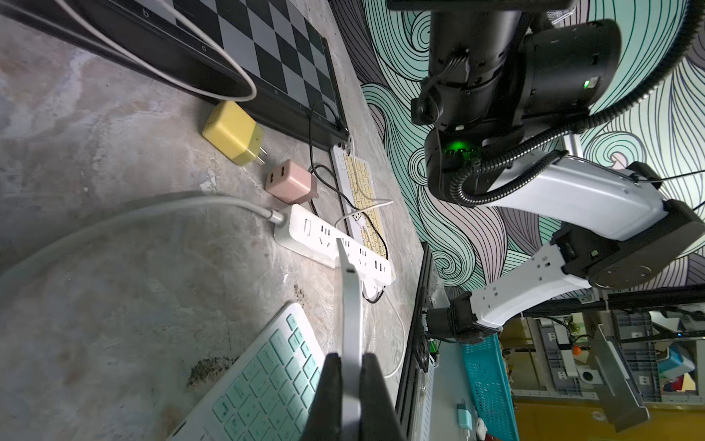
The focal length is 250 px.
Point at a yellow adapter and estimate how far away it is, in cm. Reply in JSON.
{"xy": [233, 132], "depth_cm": 22.5}
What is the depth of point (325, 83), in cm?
38.2
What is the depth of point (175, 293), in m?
0.177
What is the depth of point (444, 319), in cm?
55.0
